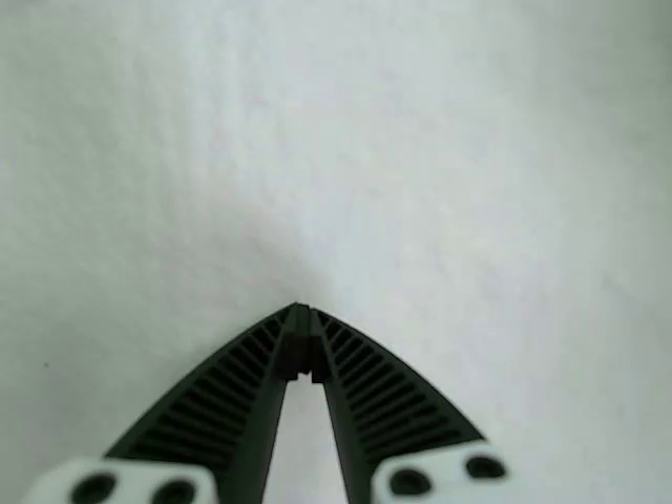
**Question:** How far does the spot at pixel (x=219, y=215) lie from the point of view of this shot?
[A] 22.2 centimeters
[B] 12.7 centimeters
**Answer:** [B] 12.7 centimeters

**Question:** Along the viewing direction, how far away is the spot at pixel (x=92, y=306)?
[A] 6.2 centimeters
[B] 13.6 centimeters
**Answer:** [B] 13.6 centimeters

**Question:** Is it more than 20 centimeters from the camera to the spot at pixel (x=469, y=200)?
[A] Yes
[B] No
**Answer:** [B] No

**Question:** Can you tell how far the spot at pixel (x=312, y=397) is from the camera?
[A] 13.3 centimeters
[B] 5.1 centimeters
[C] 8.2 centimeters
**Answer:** [A] 13.3 centimeters

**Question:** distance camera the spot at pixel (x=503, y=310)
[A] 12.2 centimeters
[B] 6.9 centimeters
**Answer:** [A] 12.2 centimeters

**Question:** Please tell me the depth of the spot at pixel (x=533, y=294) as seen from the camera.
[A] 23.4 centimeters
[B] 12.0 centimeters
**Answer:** [B] 12.0 centimeters

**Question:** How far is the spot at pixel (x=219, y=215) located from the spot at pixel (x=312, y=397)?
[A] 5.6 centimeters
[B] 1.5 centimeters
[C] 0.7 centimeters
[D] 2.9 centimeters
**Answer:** [A] 5.6 centimeters

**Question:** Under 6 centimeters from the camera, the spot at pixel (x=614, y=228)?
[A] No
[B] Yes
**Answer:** [A] No

